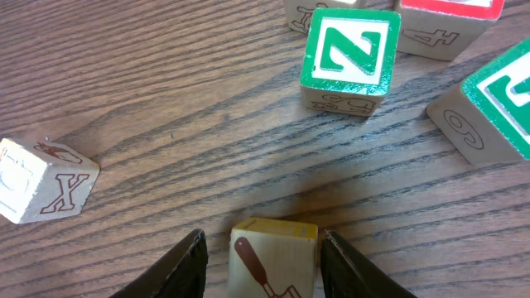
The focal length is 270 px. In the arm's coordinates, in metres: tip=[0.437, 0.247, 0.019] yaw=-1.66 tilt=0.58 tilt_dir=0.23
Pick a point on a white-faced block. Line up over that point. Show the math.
White-faced block: at (48, 175)
Spot straight below the gripper: (261, 246)
Error right in the image ≈ -0.097 m
Error up in the image ≈ 0.024 m
Image right, in the arm's axes = (cos(yaw), sin(yaw)) = (cos(-1.66), sin(-1.66)) = (-0.089, -0.996)
Image up, in the arm's axes = (-sin(yaw), cos(yaw)) = (0.996, -0.089)
Move = error right × image right + error up × image up = -0.097 × (-0.089, -0.996) + 0.024 × (0.996, -0.089) = (0.033, 0.094) m
Goal = tip + move = (0.437, 0.247) + (0.033, 0.094) = (0.470, 0.341) m
Length of the move = √(0.033² + 0.094²) = 0.100 m
Lined up already (within 0.02 m)? 0.100 ≥ 0.02, so no
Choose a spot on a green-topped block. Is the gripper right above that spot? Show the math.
Green-topped block: at (352, 40)
Spot straight below the gripper: (261, 246)
Error right in the image ≈ 0.033 m
Error up in the image ≈ 0.071 m
Image right, in the arm's axes = (cos(yaw), sin(yaw)) = (cos(-1.66), sin(-1.66)) = (-0.089, -0.996)
Image up, in the arm's axes = (-sin(yaw), cos(yaw)) = (0.996, -0.089)
Move = error right × image right + error up × image up = 0.033 × (-0.089, -0.996) + 0.071 × (0.996, -0.089) = (0.068, -0.039) m
Goal = tip + move = (0.437, 0.247) + (0.068, -0.039) = (0.505, 0.208) m
Length of the move = √(0.068² + (-0.039)²) = 0.078 m
Lined up (within 0.02 m)? 0.078 ≥ 0.02, so no
